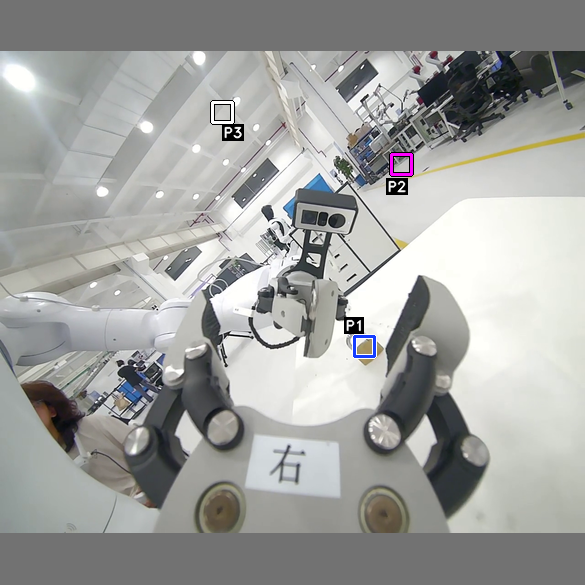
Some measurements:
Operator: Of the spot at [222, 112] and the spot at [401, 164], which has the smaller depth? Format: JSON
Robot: {"value": "spot at [222, 112]"}
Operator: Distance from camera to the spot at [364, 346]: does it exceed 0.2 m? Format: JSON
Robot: {"value": true}
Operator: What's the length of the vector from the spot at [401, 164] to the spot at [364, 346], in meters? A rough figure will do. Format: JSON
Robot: {"value_m": 6.7}
